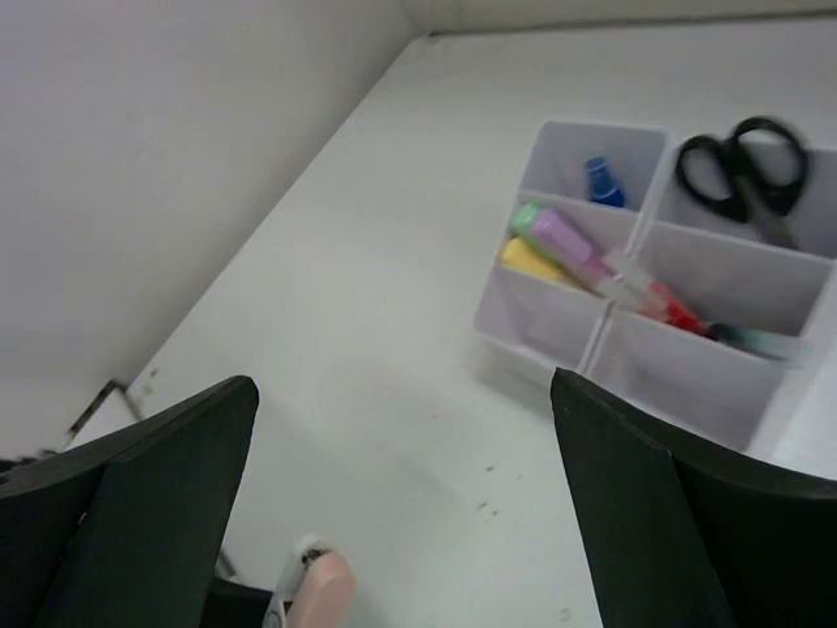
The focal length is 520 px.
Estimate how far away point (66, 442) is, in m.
0.723
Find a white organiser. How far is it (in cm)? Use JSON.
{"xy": [710, 389], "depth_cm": 30.9}
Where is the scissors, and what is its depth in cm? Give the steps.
Location: (760, 199)
Endpoints: (693, 137), (799, 197)
Apparent size = sqrt((799 - 693)^2 + (197 - 137)^2) = 122 px
Real size ≈ 6.1 cm
Distance from the camera = focal length * real size / apparent size = 520 * 6.1 / 122 = 26.0 cm
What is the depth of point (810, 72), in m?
0.428
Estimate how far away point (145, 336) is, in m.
0.744
